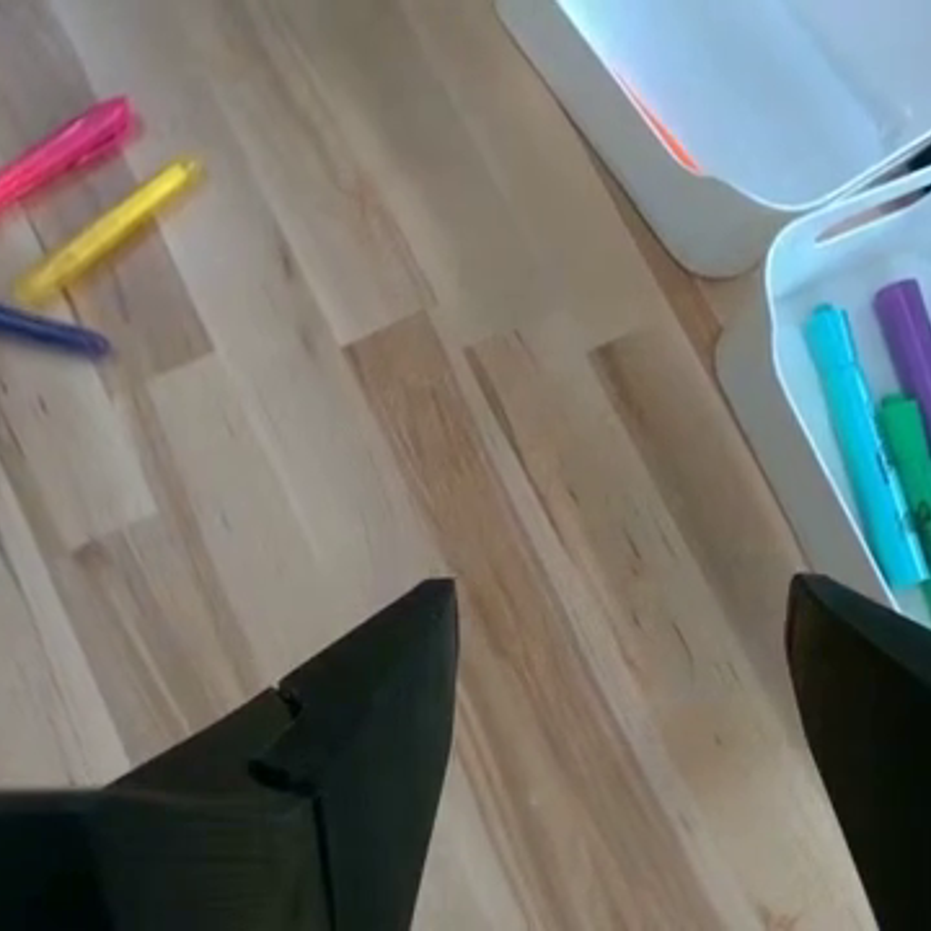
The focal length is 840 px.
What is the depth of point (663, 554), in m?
0.338
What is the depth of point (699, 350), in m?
0.358
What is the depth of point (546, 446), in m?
0.340
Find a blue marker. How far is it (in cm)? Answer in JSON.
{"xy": [885, 521], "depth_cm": 33.3}
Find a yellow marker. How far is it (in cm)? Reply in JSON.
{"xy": [128, 218], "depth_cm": 32.7}
